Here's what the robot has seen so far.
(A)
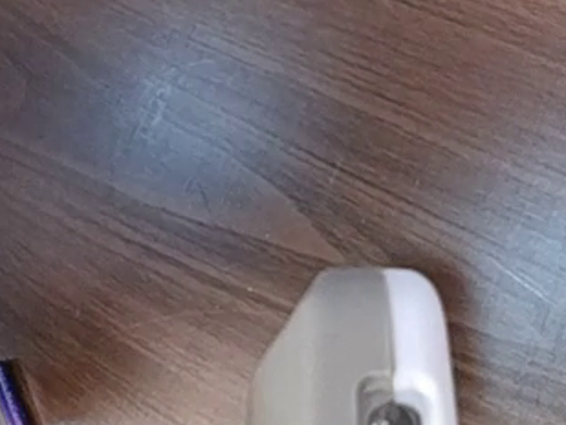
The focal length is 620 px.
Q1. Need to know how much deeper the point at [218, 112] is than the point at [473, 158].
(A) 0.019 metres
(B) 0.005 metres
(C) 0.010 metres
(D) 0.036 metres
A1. D

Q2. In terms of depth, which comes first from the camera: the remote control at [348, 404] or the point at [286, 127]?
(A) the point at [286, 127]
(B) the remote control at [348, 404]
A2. B

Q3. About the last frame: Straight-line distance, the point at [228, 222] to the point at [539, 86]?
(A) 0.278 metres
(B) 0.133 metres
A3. B

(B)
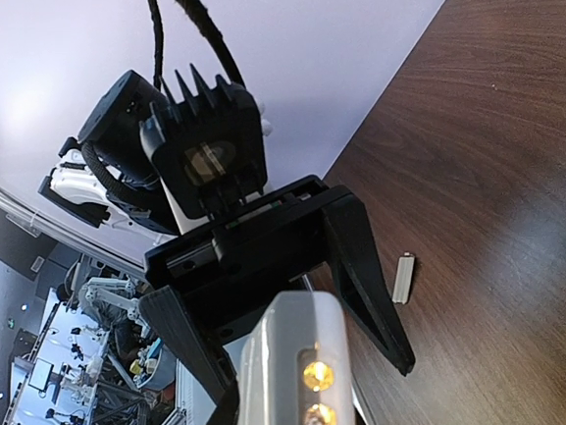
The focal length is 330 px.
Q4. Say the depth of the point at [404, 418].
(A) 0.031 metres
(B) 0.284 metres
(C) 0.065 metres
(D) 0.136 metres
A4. B

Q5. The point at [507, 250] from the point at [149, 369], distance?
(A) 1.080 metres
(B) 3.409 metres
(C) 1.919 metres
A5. C

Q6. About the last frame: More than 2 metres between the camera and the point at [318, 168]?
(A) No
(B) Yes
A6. A

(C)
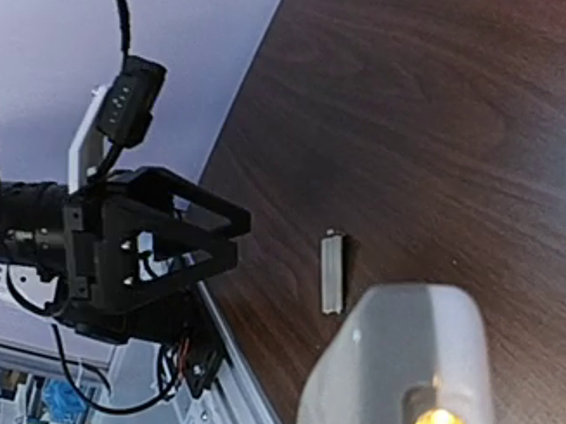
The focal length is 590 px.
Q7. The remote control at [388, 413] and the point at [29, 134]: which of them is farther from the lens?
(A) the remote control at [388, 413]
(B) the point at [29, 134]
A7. B

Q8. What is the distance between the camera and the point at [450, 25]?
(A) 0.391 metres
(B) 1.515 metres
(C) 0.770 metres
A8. A

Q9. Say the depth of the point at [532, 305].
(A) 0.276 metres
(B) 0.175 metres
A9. A

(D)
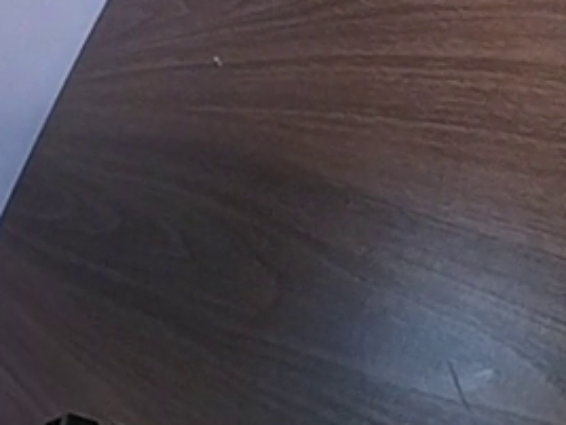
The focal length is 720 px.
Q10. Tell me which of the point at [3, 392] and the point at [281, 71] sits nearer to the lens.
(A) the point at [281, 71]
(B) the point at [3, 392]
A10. A

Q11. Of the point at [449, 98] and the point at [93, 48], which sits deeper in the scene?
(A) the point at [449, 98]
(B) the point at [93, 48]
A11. B

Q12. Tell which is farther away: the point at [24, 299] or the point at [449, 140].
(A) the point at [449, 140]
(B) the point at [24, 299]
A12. B

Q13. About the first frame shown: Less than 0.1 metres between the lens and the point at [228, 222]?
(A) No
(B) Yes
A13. A

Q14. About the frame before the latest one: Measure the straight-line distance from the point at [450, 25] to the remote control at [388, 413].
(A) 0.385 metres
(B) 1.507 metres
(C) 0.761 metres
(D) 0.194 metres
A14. A

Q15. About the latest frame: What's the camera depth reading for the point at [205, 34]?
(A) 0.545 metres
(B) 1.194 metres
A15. A

